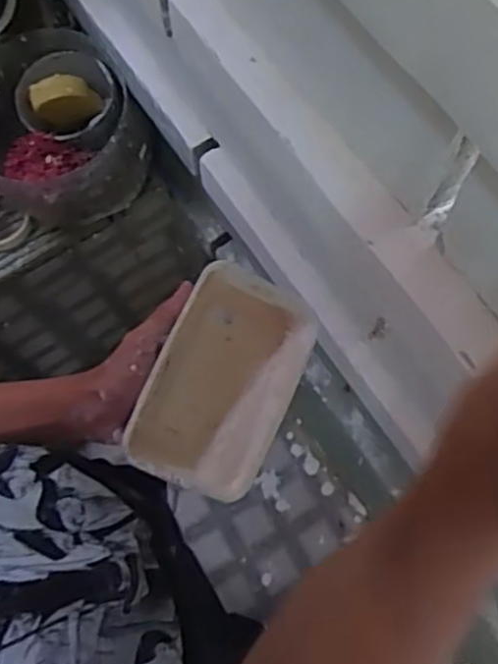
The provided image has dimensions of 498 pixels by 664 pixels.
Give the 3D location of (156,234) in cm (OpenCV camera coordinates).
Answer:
(-16.5, -17.8, 126.7)

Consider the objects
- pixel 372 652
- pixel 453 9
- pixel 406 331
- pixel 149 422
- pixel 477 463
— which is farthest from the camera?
pixel 406 331

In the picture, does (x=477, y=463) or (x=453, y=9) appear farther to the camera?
(x=453, y=9)

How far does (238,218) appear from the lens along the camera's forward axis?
854 millimetres

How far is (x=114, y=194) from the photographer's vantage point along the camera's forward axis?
102.9 cm

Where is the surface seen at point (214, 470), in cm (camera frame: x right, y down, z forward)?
(-2.6, 10.8, 58.3)

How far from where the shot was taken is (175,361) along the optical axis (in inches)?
23.22

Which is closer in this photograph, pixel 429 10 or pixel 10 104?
pixel 429 10

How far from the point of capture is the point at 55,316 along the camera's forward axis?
50.42 inches

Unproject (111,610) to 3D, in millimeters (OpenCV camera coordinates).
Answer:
(-79, 161, 446)

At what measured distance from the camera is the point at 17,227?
1.10 m

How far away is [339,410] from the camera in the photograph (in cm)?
106.4

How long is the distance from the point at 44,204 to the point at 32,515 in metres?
0.61

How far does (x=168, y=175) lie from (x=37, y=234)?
0.720ft

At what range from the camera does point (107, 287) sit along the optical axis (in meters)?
1.32

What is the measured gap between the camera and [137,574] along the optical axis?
469 mm

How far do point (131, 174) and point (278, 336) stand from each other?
521 millimetres

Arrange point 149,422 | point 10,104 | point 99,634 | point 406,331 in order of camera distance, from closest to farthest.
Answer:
point 99,634, point 149,422, point 406,331, point 10,104

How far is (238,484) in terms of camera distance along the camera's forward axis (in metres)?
0.58

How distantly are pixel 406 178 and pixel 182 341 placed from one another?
0.737 ft

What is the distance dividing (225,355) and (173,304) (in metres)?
0.07

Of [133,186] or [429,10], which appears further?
[133,186]

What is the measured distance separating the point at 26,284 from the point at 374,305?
24.65 inches
